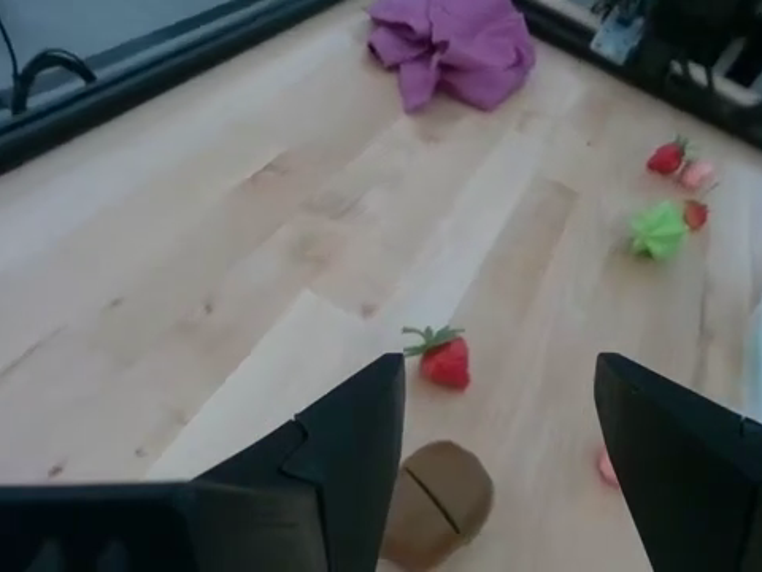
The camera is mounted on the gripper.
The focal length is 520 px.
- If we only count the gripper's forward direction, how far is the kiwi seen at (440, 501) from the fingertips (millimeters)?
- Measured along the approach axis, the fingertips are short of the kiwi seen at (440, 501) by 96 millimeters.
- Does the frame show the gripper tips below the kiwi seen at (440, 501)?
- No.
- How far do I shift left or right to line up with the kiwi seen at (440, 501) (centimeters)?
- To line the gripper up with the kiwi seen at (440, 501), it needs to move 1.9 centimeters to the left.
